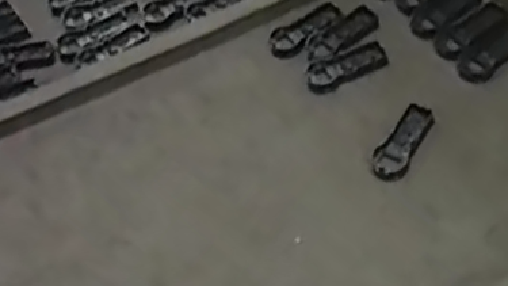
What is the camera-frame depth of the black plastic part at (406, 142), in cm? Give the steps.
Edge pixels: (421, 106), (380, 179)
Actual span parallel to the image plane ~ 5.1 cm
Span in the image = sqrt((421 - 380)**2 + (179 - 106)**2) = 84 px
Focal length ~ 800 px
Depth = focal length * actual span / span in the image = 800 * 5.1 / 84 = 48.6 cm
